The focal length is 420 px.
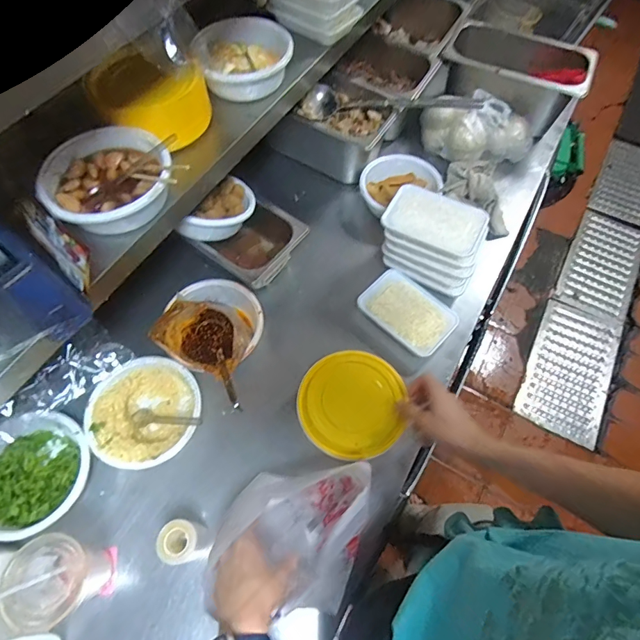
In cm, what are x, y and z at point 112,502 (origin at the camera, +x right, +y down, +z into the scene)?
(-30.9, 27.3, 62.3)

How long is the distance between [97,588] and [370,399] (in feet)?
1.522

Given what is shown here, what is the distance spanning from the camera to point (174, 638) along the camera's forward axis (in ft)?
1.844

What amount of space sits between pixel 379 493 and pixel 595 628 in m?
0.384

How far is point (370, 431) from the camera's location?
2.064ft

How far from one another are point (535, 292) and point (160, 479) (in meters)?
1.641

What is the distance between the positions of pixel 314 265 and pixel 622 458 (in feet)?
4.476

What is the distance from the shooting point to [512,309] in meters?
1.712

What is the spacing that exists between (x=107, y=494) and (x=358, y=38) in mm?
1002

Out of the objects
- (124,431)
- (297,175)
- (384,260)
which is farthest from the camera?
(297,175)

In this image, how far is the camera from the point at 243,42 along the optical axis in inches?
27.55

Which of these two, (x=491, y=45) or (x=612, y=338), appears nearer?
(x=491, y=45)

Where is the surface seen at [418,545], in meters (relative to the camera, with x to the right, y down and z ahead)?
(0.155, 0.354, 0.655)

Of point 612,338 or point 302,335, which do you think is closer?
point 302,335

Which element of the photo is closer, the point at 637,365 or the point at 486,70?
the point at 486,70

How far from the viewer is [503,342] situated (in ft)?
5.290

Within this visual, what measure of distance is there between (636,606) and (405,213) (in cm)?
59.1

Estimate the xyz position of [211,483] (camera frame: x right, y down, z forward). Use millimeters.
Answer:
(-174, 262, 670)

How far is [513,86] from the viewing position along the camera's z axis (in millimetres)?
894

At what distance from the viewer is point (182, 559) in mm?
537

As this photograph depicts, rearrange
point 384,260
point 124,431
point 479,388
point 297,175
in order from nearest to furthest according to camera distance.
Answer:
1. point 124,431
2. point 384,260
3. point 297,175
4. point 479,388

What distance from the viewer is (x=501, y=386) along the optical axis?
5.098 feet

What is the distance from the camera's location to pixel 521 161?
94.5cm
